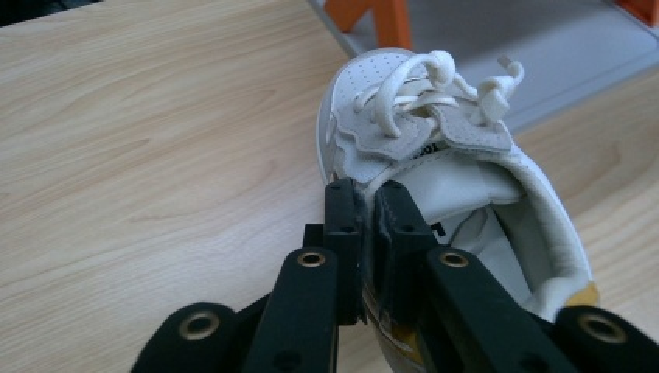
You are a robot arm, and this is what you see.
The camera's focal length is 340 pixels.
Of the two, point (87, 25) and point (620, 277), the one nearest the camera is point (620, 277).
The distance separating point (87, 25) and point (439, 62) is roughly 33.3 cm.
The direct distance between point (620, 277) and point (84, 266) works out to 31.9 cm.
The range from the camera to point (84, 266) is 20.0 cm.
